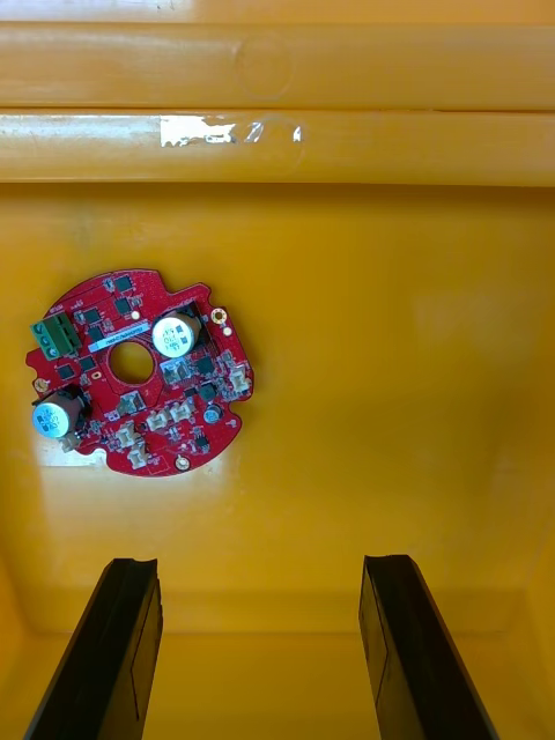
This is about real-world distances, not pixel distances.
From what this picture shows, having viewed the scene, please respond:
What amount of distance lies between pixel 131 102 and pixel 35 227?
3.78 inches

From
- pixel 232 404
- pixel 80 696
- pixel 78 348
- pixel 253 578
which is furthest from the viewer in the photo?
pixel 253 578

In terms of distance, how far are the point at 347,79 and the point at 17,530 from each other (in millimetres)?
261

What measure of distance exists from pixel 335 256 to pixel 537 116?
0.282 feet

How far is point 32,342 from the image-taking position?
0.19 meters

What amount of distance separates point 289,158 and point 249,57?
2.1 centimetres

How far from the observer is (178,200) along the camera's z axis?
0.547ft

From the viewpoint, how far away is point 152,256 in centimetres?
17.6

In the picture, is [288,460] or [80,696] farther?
[288,460]

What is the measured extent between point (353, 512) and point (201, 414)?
0.10 metres

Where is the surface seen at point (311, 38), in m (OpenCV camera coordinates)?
(0.009, -0.065, 0.091)

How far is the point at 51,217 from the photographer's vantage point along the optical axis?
170mm

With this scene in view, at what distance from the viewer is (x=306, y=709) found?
0.25 metres

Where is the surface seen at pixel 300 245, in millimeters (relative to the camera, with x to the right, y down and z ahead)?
(13, -43, 174)

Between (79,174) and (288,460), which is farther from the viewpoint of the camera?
(288,460)

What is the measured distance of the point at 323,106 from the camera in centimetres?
9.6

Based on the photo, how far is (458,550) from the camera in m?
0.25

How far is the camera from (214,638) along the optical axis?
280mm

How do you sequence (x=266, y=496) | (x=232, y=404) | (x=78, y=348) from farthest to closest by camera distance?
(x=266, y=496), (x=232, y=404), (x=78, y=348)

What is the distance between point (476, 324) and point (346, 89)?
0.12 metres

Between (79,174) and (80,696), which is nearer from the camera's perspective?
(80,696)

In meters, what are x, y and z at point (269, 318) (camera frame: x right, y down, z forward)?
(0.001, -0.017, 0.187)

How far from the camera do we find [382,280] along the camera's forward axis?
18.0cm
